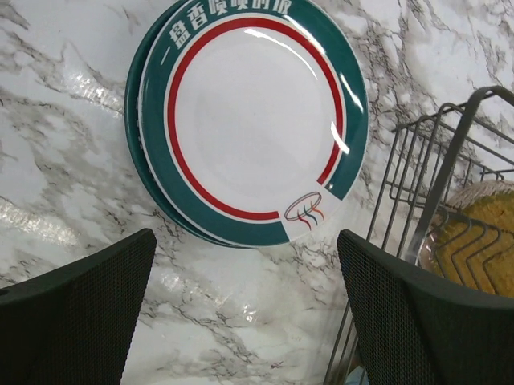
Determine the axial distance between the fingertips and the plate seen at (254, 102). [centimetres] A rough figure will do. About 14 centimetres.
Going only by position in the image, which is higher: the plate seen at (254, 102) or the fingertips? The plate seen at (254, 102).
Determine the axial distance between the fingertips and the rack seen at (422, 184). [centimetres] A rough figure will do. About 17 centimetres.
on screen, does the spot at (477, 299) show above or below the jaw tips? Below.
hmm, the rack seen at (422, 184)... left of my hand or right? Right.
